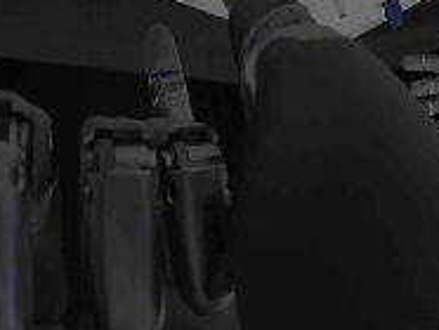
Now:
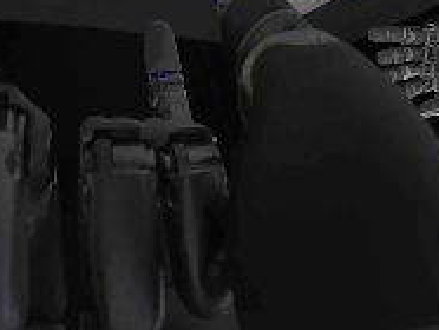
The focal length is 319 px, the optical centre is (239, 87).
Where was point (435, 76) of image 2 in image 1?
out of view
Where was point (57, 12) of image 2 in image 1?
[56, 46]
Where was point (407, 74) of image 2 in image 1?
out of view
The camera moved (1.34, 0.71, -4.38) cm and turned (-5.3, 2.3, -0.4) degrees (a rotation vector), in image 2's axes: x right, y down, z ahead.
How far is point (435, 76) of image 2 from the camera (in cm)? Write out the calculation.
Same point in image 1: out of view, so can't triangulate
Depth by eye ≈ 42.7 cm
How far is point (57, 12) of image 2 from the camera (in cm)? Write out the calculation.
Same point in image 1: (56, 46)
Lens distortion: too large to triangulate
Depth by eye ≈ 26.3 cm
